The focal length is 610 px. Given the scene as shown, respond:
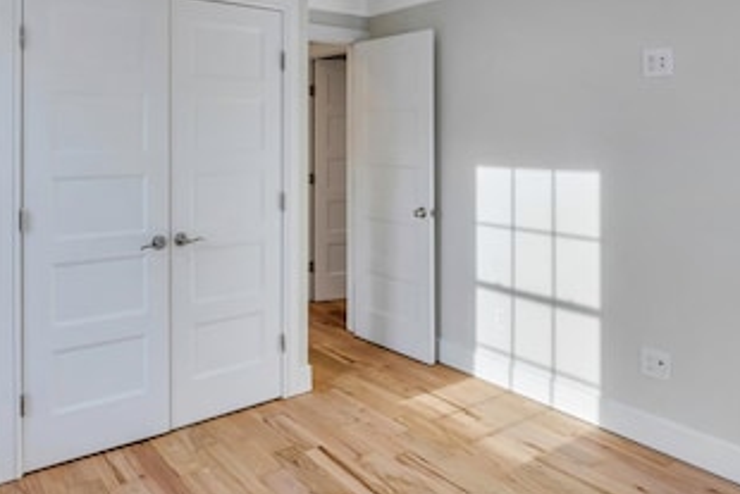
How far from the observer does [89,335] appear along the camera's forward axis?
2610mm

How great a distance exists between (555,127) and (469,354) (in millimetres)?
1409

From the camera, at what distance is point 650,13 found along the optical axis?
104 inches

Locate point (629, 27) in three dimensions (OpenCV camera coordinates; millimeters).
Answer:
(1162, -1006, 2716)

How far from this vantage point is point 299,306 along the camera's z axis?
337 cm

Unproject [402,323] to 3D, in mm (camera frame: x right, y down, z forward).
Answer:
(185, 439, 4000)

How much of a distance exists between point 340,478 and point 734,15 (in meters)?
2.41

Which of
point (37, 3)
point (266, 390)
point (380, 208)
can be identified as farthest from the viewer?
point (380, 208)

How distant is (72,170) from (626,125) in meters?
2.43

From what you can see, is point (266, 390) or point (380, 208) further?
point (380, 208)

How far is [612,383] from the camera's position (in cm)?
307

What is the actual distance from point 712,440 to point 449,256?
154 centimetres

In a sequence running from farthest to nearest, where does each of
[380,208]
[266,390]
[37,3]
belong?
1. [380,208]
2. [266,390]
3. [37,3]

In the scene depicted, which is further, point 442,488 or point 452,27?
point 452,27

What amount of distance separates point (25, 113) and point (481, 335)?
2605 millimetres

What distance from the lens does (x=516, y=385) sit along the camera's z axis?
3.48 metres

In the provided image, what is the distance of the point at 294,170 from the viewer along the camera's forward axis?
3.20 metres

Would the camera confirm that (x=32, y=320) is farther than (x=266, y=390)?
No

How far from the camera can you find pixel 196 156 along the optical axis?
2.81m

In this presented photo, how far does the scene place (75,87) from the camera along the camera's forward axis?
2393 mm

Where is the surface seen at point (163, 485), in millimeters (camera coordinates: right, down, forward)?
(-819, 904, 2543)

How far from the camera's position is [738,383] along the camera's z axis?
104 inches

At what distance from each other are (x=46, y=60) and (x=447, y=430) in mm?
2398
